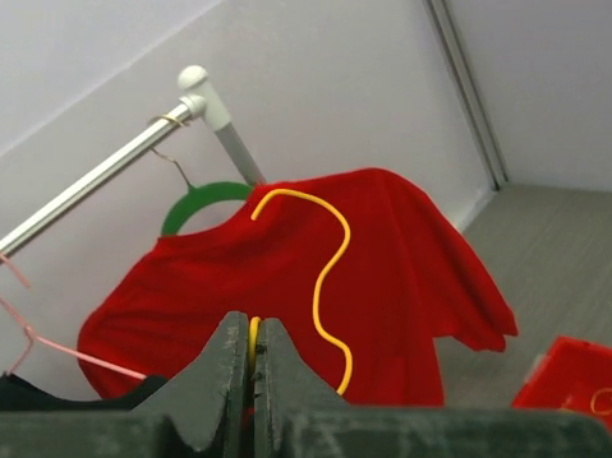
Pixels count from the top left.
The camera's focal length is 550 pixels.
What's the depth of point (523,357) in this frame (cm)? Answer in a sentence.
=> Its depth is about 78.6 cm.
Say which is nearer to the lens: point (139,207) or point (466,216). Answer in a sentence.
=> That would be point (139,207).
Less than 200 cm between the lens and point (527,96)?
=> Yes
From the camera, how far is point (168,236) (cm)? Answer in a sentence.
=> It's roughly 57.2 cm from the lens.
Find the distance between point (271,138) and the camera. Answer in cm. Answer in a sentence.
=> Its depth is about 82.7 cm.
